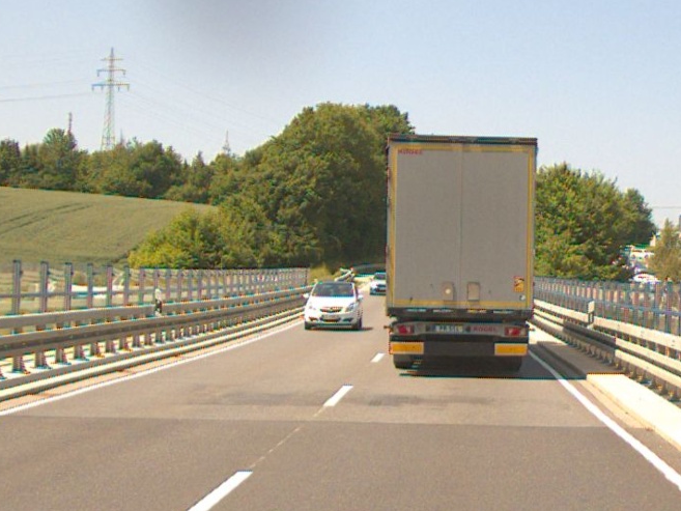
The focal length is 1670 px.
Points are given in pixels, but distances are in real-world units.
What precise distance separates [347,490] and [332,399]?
10405mm

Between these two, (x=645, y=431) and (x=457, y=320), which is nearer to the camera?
(x=645, y=431)

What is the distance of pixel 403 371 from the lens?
30646 mm

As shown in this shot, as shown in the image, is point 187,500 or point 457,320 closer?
point 187,500

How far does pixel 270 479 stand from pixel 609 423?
719 cm

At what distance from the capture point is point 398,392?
24886mm

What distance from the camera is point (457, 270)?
28084 mm

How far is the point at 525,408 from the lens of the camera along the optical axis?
22067 mm

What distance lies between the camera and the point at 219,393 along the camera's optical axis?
2420 centimetres

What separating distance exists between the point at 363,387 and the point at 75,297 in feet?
32.6

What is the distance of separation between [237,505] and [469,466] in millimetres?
3227

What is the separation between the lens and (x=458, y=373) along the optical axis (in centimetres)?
3041

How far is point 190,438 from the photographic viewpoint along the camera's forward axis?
56.5 ft

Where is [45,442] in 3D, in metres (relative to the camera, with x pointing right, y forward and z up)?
(-2.88, 16.81, -1.74)

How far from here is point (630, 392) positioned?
24212 mm

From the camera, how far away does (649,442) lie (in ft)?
56.4

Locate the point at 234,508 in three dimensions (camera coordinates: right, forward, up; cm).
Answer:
(-74, 1193, -170)

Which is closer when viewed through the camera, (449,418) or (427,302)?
(449,418)

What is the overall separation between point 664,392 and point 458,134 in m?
6.34

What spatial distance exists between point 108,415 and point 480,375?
33.4ft

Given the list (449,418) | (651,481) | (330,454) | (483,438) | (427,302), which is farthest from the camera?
(427,302)

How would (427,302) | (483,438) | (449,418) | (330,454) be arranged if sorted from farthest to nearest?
(427,302) > (449,418) > (483,438) > (330,454)

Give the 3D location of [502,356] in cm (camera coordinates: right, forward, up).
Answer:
(272, 2813, -163)
